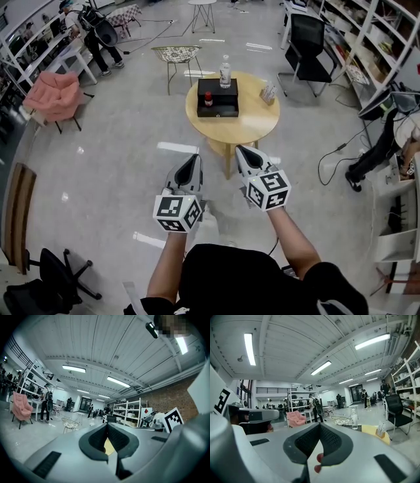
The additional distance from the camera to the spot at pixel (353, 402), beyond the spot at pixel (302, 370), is two hundred forty-one centimetres.
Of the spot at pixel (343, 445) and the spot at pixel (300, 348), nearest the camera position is the spot at pixel (343, 445).
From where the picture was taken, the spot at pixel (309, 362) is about two hundred twenty-nine centimetres away.
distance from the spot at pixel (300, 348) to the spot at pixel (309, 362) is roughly eighty-two centimetres
